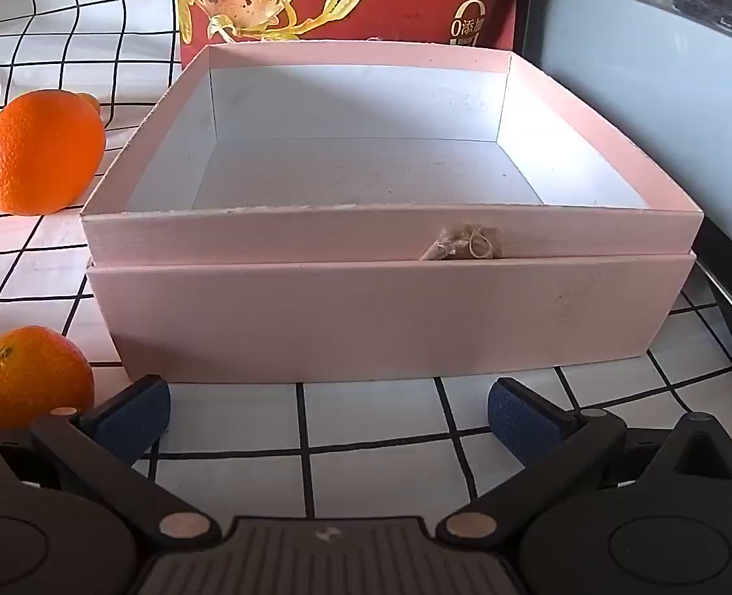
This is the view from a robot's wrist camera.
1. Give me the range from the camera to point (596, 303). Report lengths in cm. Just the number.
15.3
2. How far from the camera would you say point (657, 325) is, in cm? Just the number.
16.7
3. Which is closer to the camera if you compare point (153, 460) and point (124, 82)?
point (153, 460)
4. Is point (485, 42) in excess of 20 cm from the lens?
yes
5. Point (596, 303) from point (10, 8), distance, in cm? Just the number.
51.7
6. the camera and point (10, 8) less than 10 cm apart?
no
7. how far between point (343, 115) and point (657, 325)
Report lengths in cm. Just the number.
22.9
